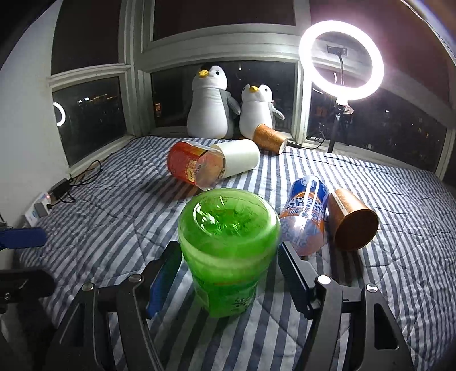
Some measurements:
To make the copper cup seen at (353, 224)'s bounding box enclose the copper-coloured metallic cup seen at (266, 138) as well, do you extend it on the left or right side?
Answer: left
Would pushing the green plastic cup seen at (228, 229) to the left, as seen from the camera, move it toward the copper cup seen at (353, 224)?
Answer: no
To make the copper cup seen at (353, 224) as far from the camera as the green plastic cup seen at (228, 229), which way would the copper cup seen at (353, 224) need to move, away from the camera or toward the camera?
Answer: toward the camera
